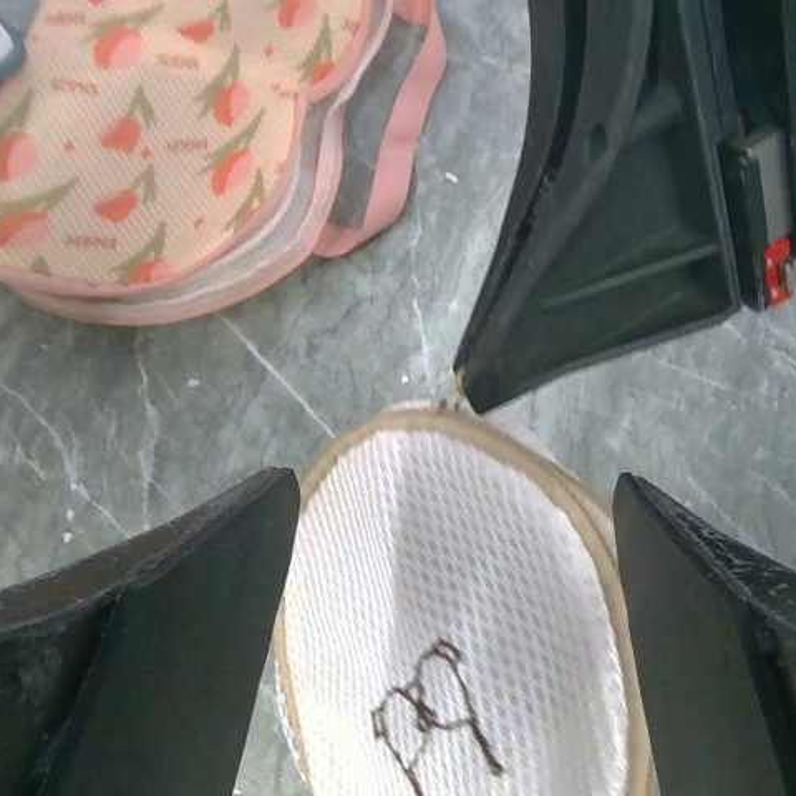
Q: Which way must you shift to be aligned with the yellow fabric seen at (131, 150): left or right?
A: That's left.
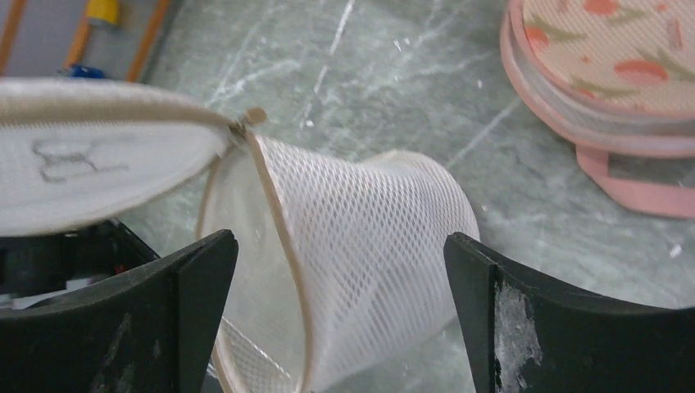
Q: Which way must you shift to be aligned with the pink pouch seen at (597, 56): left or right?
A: That's right.
